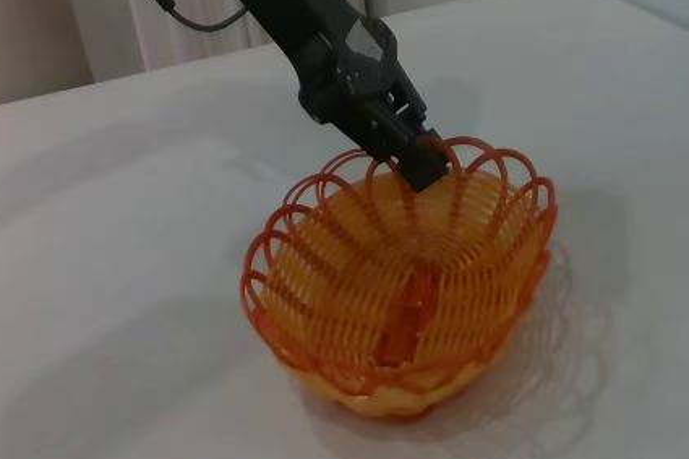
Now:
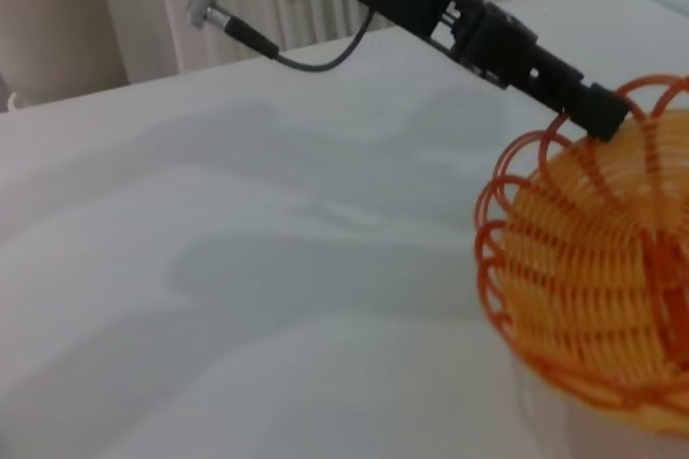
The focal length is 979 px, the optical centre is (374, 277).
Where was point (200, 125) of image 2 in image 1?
[168, 120]
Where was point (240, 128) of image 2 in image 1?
[208, 122]
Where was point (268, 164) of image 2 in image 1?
[236, 156]
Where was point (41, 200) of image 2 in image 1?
[11, 195]
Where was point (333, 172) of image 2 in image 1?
[300, 163]
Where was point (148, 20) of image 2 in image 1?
[114, 23]
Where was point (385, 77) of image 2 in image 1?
hidden
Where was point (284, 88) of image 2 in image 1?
[251, 83]
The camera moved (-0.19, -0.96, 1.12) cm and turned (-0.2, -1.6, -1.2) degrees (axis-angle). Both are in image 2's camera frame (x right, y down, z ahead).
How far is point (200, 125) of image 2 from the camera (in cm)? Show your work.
Same point in image 1: (168, 120)
Lens distortion: small
Corrected for the turn = (168, 120) rotated by (0.2, 1.6, 1.2) degrees = (200, 113)
Disparity in y = 113 - 125 = -12 px
Pixels from centre = 113 - 277 = -164 px
Depth = (focal length * move down - pixels from centre * move ahead) / disparity = (979 * (-0.96) - (-164) * 1.12) / (-12) = (-939.84 - (-183.68)) / (-12) = -756.16 / (-12) = 63.0 cm
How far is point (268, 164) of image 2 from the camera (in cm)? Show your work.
Same point in image 1: (236, 156)
Lens distortion: small
Corrected for the turn = (236, 156) rotated by (0.2, 1.6, 1.2) degrees = (266, 150)
Disparity in y = 150 - 164 = -14 px
Pixels from centre = 150 - 277 = -127 px
Depth = (focal length * move down - pixels from centre * move ahead) / disparity = (979 * (-0.96) - (-127) * 1.12) / (-14) = (-939.84 - (-142.24)) / (-14) = -797.6 / (-14) = 57.0 cm
